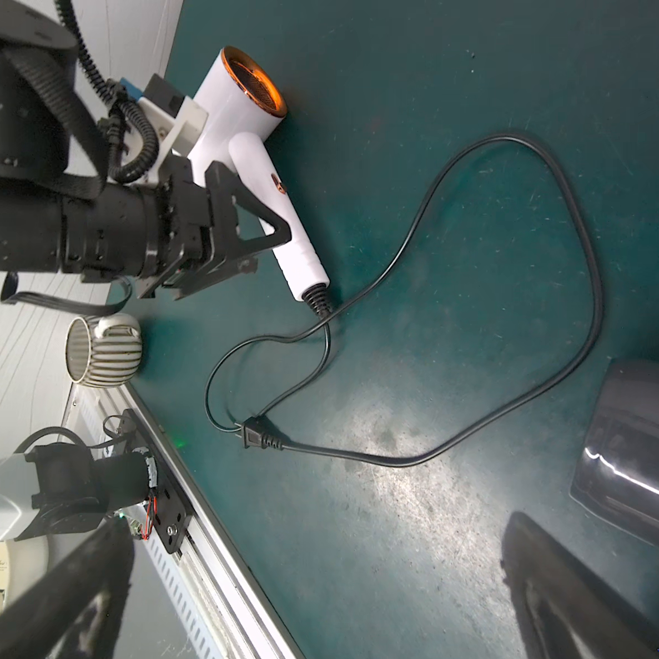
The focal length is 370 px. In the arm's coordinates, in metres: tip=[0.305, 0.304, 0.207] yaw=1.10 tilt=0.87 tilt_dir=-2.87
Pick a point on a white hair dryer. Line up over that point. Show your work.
White hair dryer: pixel (242, 102)
Where the gripper would land: (502, 443)
Error right in the image ~ -0.185 m
Error up in the image ~ 0.271 m
Image right, in the arm's axes = (cos(yaw), sin(yaw)) = (cos(1.10), sin(1.10)) = (0.454, 0.891)
Image up, in the arm's axes = (-sin(yaw), cos(yaw)) = (-0.891, 0.454)
Move = error right * image right + error up * image up = -0.185 * (0.454, 0.891) + 0.271 * (-0.891, 0.454) = (-0.325, -0.042) m
New position = tip + move = (0.305, 0.304) + (-0.325, -0.042) = (-0.020, 0.262) m
Distance to move = sqrt((-0.325)**2 + (-0.042)**2) = 0.328 m
Already lined up (within 0.02 m)? 0.328 >= 0.02, so no
